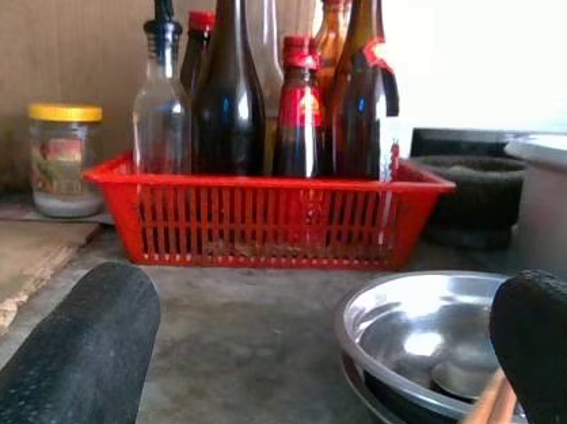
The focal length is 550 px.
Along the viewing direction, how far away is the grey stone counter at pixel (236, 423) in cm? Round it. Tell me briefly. The range from the camera to the grey stone counter at pixel (236, 423) is 25 centimeters.
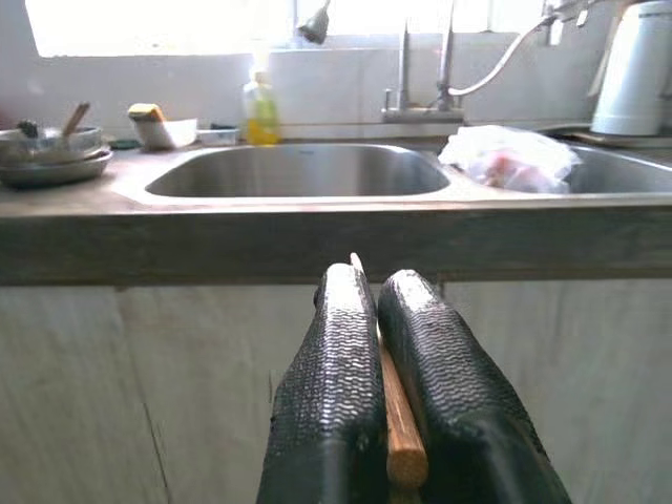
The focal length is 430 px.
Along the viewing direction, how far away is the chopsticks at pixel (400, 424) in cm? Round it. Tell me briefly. The range from the camera to the chopsticks at pixel (400, 424) is 6 centimeters.
